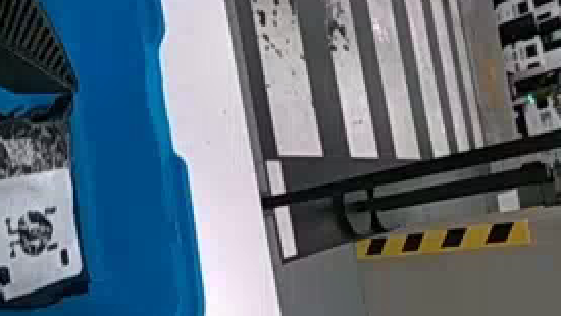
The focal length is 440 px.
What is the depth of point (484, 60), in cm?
655.9
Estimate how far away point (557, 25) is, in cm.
657.3
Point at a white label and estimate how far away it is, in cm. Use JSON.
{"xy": [23, 206], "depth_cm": 22.2}
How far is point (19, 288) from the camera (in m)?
0.226
